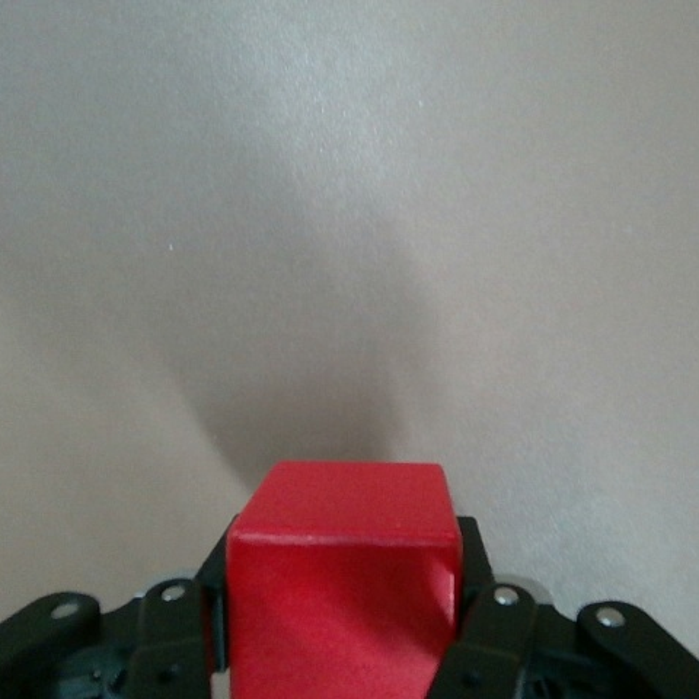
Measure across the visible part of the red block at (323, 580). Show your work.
True size ≈ 4.8 cm
Edges: (227, 580), (459, 580)
Size in pixels = 459 - 227 = 232 px
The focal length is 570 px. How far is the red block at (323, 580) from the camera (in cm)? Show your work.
Distance from the camera = focal length · true size / size in pixels = 570 · 4.8 / 232 = 11.8 cm
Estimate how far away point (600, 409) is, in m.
0.20
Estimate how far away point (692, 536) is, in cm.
21.1
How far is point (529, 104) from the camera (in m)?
0.19
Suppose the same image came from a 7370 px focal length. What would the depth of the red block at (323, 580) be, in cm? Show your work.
Distance from the camera = focal length · true size / size in pixels = 7370 · 4.8 / 232 = 152.5 cm
